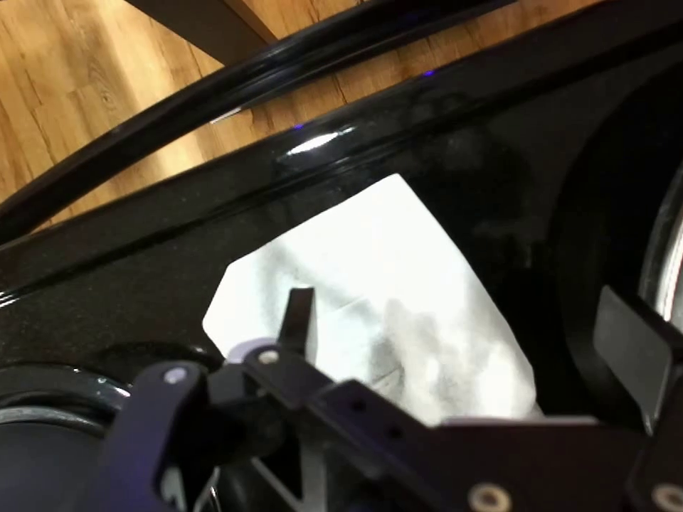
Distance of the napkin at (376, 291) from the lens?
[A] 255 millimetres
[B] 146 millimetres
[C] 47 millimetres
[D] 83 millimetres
[A] 255 millimetres
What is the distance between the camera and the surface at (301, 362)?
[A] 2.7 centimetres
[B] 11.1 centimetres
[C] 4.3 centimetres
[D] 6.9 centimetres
[B] 11.1 centimetres
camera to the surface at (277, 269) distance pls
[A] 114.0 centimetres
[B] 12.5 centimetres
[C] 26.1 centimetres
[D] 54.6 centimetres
[C] 26.1 centimetres
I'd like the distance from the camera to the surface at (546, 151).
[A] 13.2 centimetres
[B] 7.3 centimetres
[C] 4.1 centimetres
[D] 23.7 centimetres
[D] 23.7 centimetres
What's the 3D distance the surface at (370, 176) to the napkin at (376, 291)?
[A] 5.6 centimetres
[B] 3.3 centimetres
[A] 5.6 centimetres
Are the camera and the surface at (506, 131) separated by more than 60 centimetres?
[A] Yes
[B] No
[B] No
